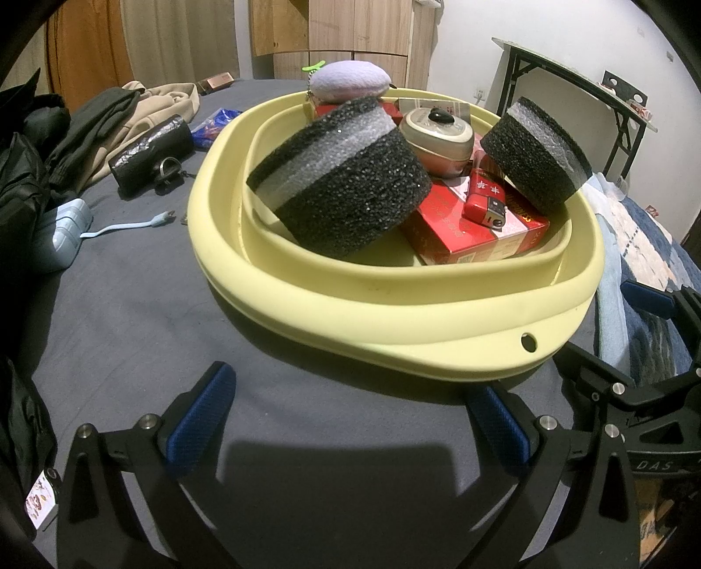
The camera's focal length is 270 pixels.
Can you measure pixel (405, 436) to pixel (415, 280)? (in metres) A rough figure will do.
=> 0.06 metres.
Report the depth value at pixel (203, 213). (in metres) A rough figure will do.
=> 0.10 metres.
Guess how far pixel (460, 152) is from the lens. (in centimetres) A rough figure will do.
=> 12 centimetres.
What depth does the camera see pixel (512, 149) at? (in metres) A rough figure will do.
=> 0.11 metres.
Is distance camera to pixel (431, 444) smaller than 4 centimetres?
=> No.
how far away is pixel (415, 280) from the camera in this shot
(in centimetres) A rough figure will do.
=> 9 centimetres.
